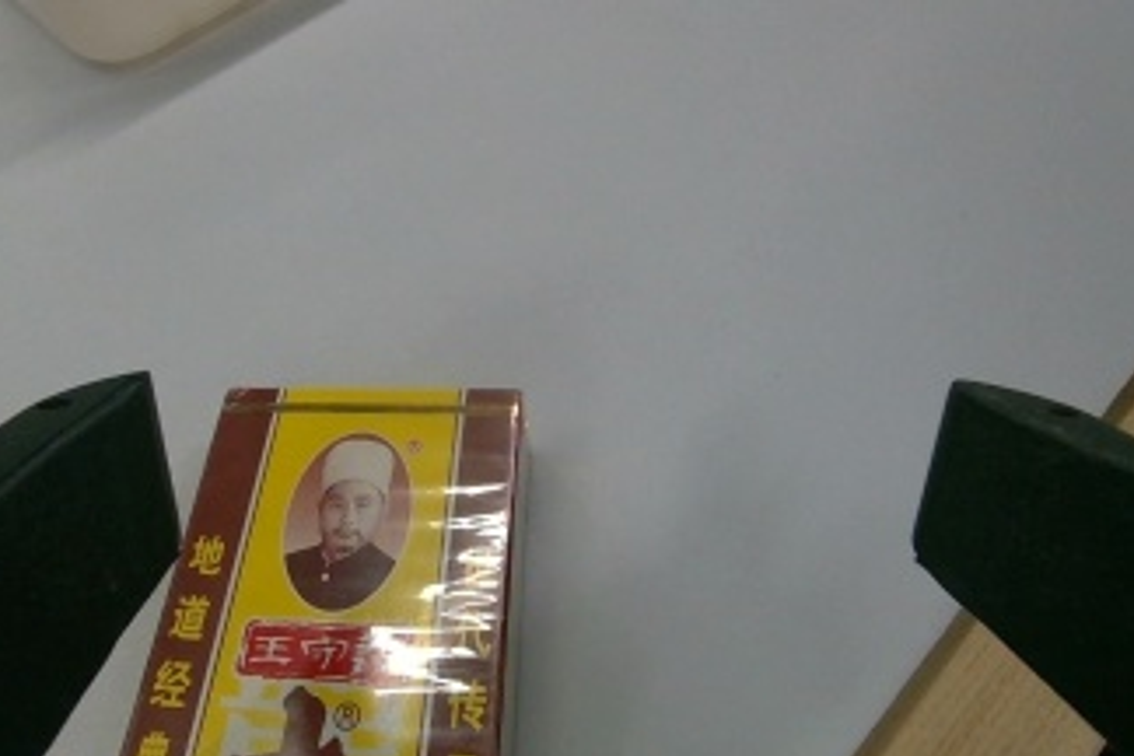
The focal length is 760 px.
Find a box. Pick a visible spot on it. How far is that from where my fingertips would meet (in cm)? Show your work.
Where the fingertips would meet: at (561, 433), depth ≈ 11.2 cm
Box: at (320, 726), depth ≈ 11.4 cm
Forward = object depth - fingertip depth = 11.4 - 11.2 = 0.2 cm
Right of the fingertips ≈ -3.6 cm
Down from the fingertips ≈ 4.4 cm
Distance = sqrt(forward^2 + right^2 + down^2) = sqrt(0.2^2 + (-3.6)^2 + 4.4^2) = 5.7 cm
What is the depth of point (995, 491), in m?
0.077
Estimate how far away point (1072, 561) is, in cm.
6.9
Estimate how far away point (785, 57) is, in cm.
22.4
